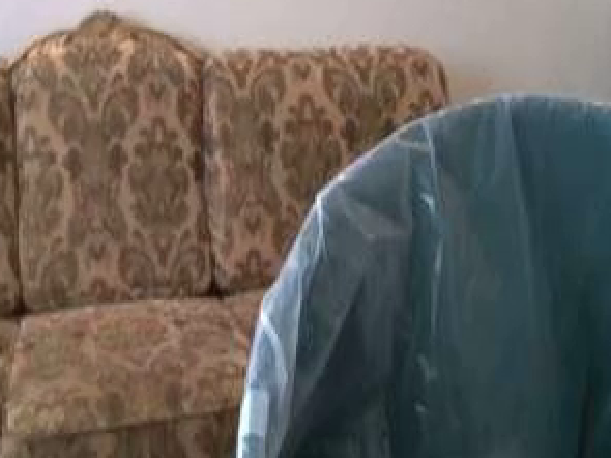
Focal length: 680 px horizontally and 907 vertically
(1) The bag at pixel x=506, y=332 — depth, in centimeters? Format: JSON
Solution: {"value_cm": 24.6}
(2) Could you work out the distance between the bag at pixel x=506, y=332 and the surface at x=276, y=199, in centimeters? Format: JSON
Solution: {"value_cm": 171.3}
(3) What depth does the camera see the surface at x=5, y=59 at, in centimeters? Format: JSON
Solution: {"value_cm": 198.0}
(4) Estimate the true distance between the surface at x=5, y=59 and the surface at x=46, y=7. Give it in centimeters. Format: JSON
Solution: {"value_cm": 17.5}
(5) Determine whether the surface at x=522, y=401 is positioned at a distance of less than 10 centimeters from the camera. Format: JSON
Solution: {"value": false}
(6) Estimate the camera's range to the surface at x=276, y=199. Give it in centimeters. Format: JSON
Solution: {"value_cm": 195.0}
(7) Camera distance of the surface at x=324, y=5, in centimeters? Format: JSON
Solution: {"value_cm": 230.2}
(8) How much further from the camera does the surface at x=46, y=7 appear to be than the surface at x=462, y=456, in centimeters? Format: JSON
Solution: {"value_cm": 176.0}
